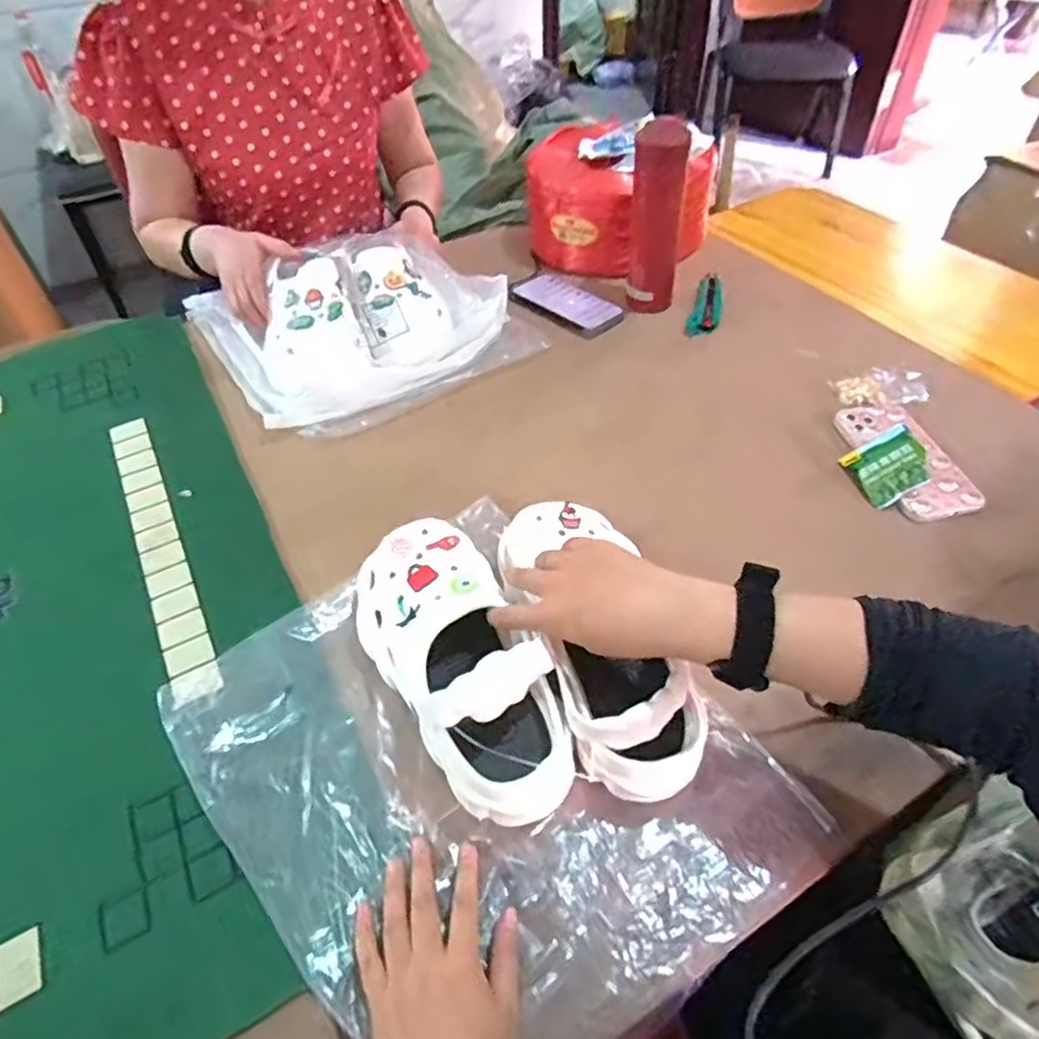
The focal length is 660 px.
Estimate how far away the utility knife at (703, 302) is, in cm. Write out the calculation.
Edges: (716, 274), (693, 336)
Real size parallel to the image plane ≈ 9.1 cm
Size in pixels = √((716 − 693)² + (336 − 274)²) = 66 px
Distance from the camera = focal length × real size / size in pixels = 660 × 9.1 / 66 = 91.0 cm
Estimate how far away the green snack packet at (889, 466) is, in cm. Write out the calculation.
Edges: (859, 489), (922, 444)
Real size parallel to the image plane ≈ 7.9 cm
Size in pixels = √((922 − 859)² + (489 − 444)²) = 77 px
Distance from the camera = focal length × real size / size in pixels = 660 × 7.9 / 77 = 67.7 cm
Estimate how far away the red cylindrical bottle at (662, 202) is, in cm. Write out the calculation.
Edges: (664, 115), (652, 313)
Real size parallel to the image plane ≈ 25.3 cm
Size in pixels = √((664 − 652)² + (313 − 115)²) = 198 px
Distance from the camera = focal length × real size / size in pixels = 660 × 25.3 / 198 = 84.3 cm
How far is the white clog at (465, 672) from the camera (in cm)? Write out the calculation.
Edges: (383, 538), (554, 812)
Real size parallel to the image plane ≈ 25.2 cm
Size in pixels = √((554 − 383)² + (812 − 538)²) = 323 px
Distance from the camera = focal length × real size / size in pixels = 660 × 25.2 / 323 = 51.5 cm
